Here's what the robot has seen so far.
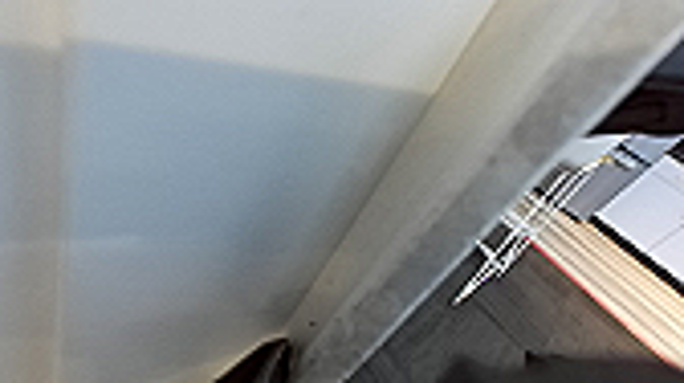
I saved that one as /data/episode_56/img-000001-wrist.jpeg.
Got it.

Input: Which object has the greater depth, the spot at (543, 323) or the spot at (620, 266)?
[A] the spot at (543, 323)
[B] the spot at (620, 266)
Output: B
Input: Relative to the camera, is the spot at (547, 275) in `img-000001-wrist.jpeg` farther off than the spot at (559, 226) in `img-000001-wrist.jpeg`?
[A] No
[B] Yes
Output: A
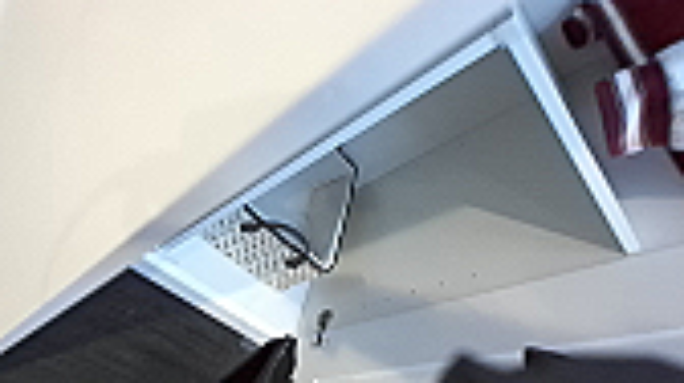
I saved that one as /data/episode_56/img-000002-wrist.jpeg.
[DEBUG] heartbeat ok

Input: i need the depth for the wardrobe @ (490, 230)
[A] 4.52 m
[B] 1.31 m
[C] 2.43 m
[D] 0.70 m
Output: D
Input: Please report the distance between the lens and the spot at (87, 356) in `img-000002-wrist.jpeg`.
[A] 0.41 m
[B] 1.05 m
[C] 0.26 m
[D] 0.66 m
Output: D
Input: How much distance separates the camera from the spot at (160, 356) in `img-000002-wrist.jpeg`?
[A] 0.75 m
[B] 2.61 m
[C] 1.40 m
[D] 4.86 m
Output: A
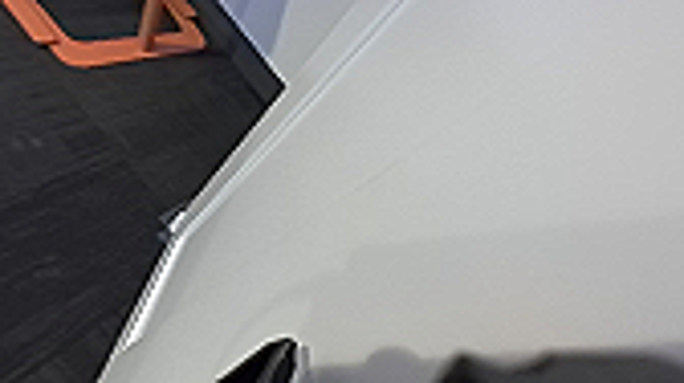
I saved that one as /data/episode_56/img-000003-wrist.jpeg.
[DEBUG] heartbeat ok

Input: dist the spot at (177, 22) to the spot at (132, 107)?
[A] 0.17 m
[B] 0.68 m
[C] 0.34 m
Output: C
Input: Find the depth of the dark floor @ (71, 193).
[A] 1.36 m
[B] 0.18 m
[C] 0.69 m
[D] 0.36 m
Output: C
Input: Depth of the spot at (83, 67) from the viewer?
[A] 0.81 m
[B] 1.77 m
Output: A
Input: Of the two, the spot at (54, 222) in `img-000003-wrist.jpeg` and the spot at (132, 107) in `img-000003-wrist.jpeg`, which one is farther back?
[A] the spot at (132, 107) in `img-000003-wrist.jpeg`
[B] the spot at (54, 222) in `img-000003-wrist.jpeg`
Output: A
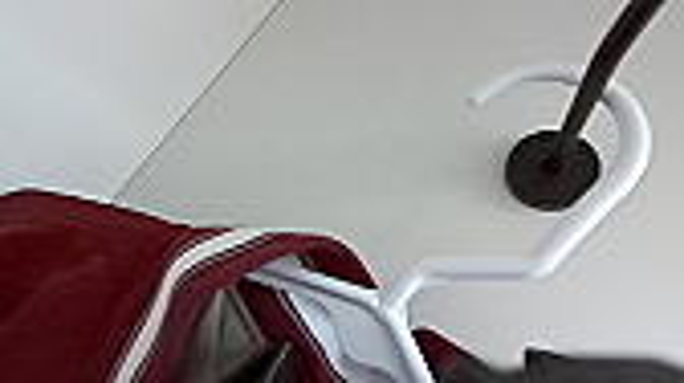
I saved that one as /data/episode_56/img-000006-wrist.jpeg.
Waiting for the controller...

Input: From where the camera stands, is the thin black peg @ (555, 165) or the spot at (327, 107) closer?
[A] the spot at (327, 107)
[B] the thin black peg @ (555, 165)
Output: B
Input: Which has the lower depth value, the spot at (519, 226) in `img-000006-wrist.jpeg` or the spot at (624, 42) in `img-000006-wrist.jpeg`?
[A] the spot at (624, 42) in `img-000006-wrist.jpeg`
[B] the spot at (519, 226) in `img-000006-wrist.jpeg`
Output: A
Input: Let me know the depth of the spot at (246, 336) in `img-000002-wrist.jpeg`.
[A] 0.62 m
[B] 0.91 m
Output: B
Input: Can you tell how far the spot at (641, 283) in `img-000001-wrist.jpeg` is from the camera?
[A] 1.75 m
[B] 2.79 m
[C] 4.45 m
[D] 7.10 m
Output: B
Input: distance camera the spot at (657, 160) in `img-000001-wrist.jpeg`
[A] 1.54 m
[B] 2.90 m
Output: B
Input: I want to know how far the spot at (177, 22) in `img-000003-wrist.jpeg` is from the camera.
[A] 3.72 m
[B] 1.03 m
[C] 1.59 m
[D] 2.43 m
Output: B
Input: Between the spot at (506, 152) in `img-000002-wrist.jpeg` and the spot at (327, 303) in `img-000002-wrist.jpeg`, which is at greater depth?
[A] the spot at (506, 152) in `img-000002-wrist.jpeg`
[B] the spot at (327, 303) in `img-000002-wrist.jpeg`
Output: B
